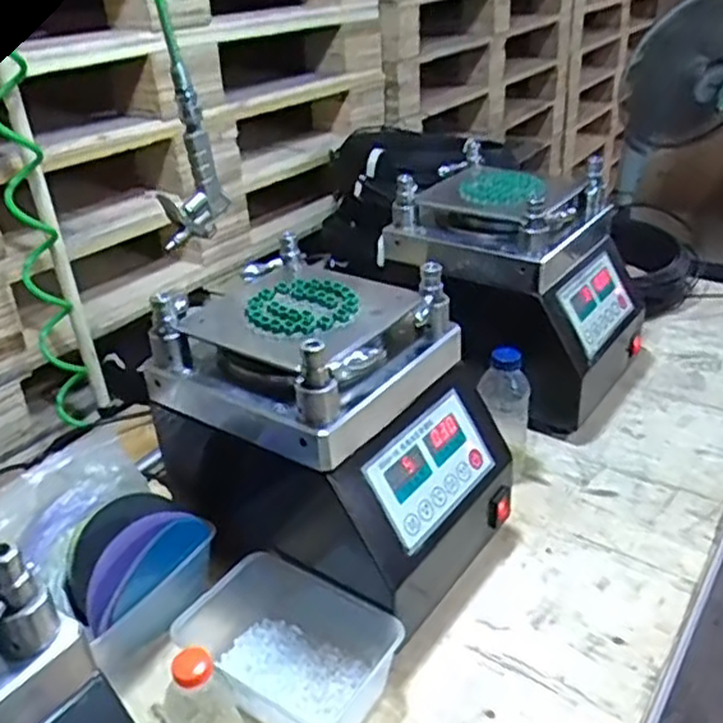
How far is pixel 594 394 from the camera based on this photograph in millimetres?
1134

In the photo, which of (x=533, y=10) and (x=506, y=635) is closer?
(x=506, y=635)

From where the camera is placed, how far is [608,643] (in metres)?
0.694

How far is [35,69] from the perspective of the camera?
1.124 meters

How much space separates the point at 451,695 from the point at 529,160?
238.5 centimetres

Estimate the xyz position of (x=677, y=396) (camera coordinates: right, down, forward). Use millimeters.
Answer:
(444, 49, 1060)

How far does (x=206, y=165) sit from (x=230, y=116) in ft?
1.718

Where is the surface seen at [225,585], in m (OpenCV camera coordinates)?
(-0.128, 0.211, 0.711)

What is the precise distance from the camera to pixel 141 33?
1.125 m

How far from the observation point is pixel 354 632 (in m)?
0.672

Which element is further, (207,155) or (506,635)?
(207,155)

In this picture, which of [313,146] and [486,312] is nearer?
[486,312]

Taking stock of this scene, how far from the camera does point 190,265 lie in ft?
4.366

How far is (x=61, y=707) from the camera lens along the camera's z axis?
0.439 m

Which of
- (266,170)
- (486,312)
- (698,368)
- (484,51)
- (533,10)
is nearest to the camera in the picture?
(486,312)

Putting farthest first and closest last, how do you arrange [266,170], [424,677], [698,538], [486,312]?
[266,170], [486,312], [698,538], [424,677]

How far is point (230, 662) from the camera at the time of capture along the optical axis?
0.680m

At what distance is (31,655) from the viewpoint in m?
0.425

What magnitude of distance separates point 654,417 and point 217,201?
0.632 meters

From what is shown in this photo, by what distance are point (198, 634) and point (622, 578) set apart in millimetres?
425

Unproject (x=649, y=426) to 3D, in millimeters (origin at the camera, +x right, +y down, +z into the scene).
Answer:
(379, 85, 992)

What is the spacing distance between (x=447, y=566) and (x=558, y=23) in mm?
2327

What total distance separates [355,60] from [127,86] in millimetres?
603
